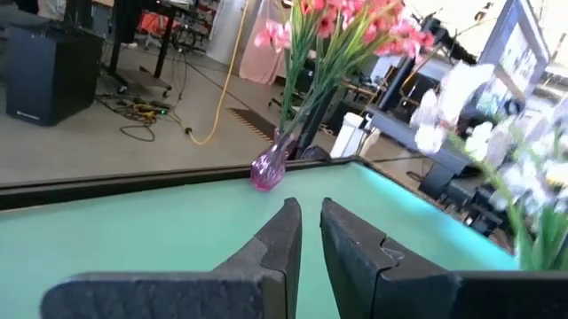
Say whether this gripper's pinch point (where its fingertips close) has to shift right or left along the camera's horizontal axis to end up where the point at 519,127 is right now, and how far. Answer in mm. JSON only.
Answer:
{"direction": "right", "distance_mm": 137}

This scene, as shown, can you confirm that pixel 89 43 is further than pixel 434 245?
Yes

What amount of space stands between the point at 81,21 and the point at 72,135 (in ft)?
3.307

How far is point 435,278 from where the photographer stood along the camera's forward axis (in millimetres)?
40

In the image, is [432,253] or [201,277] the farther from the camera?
[432,253]

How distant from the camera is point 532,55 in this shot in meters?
1.159

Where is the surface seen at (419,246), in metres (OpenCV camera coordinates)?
(0.261, 0.166, 0.561)

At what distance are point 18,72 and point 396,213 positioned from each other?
7.293 feet

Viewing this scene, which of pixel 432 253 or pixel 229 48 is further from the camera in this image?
pixel 229 48

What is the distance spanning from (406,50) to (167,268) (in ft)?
1.264

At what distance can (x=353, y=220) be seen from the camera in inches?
3.39

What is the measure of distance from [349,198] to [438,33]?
0.836 metres

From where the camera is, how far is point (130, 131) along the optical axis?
2235 millimetres

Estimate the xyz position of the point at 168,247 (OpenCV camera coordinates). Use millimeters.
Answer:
(-134, 97, 323)

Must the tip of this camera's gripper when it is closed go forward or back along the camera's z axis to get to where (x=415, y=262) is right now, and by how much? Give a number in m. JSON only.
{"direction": "back", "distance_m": 0.049}

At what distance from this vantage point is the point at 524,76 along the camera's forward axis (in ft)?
3.917

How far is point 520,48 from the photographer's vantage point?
1.047 meters

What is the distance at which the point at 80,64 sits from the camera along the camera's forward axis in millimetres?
1970

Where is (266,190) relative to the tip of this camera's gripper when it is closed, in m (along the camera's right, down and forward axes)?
(-0.046, 0.031, 0.411)

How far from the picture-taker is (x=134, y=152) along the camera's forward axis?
6.561ft

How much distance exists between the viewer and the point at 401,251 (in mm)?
67

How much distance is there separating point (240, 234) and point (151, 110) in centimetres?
269.2

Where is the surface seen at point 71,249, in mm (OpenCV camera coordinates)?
(-208, 84, 275)

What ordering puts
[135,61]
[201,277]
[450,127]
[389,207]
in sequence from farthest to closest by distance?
[135,61], [389,207], [450,127], [201,277]

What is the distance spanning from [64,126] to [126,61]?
5.957 ft

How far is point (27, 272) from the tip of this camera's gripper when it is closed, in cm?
27.4

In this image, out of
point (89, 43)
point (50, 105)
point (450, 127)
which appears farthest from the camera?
point (89, 43)
